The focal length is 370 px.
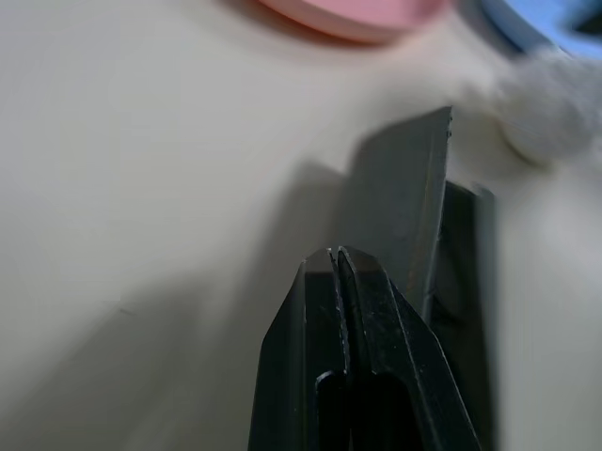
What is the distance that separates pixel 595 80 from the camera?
220mm

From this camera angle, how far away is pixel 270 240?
6.05 inches

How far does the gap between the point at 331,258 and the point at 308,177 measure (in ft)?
0.316

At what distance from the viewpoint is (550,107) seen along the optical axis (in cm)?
21.1

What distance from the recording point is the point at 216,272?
0.140 m

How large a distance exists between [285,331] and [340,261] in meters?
0.026

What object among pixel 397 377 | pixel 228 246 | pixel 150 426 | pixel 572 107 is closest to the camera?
pixel 397 377

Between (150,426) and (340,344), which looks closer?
(340,344)

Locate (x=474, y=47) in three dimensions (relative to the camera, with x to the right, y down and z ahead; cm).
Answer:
(13.8, -14.5, 29.3)

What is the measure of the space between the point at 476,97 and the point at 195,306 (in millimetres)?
237

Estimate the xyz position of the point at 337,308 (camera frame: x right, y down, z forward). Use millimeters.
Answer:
(6, 15, 67)

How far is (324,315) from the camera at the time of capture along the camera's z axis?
0.066 m

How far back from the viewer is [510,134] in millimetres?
228

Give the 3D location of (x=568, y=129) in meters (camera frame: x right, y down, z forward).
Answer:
(0.155, -0.058, 0.212)

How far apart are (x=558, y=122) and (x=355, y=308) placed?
0.213 m

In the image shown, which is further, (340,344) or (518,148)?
(518,148)

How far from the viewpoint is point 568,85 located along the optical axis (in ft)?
0.713

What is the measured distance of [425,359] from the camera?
0.197 ft

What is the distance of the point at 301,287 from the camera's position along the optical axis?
0.238ft

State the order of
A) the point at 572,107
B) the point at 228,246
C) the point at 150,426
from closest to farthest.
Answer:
the point at 150,426, the point at 228,246, the point at 572,107

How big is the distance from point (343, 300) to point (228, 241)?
8.5 centimetres

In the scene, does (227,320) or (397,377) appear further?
(227,320)
